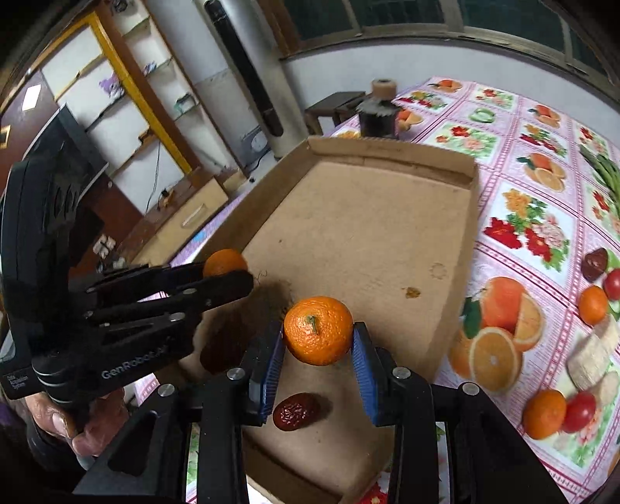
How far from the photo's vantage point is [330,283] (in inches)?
7.40

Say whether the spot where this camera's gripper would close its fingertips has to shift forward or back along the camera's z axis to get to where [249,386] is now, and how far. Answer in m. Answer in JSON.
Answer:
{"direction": "back", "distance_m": 0.055}

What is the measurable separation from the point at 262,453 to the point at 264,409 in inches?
4.02

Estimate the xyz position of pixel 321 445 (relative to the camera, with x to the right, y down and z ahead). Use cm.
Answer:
(0.4, 11.5, 12.3)

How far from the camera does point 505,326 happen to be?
0.420 ft

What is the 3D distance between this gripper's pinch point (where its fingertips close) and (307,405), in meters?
0.047

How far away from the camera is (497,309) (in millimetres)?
137

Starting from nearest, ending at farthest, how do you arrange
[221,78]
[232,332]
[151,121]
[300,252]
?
1. [232,332]
2. [300,252]
3. [151,121]
4. [221,78]

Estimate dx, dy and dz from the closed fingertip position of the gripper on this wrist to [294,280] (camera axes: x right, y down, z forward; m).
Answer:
(-0.019, -0.025, 0.070)

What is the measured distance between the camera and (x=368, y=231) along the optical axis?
0.206 metres

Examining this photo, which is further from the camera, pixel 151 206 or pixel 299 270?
pixel 151 206

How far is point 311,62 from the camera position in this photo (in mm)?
1297

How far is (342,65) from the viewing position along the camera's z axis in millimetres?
1187

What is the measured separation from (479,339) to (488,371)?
2.4cm

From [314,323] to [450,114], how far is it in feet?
1.398

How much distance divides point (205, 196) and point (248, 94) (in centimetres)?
84.3

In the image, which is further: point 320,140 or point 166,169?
point 166,169

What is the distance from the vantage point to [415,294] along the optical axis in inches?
6.40

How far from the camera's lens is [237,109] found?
1.654m

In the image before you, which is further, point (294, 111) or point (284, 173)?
point (294, 111)

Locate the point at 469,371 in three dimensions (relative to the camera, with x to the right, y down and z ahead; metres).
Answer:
(0.101, 0.069, 0.123)

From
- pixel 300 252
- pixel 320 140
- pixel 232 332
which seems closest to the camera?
pixel 232 332

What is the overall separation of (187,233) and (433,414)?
1837 millimetres

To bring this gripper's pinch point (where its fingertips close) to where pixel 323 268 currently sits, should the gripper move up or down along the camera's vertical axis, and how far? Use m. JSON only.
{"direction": "up", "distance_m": 0.035}

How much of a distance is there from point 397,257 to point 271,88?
6.052 feet

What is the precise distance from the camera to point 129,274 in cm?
13.0

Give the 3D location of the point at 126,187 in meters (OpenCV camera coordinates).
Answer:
(-1.511, -0.634, 1.382)
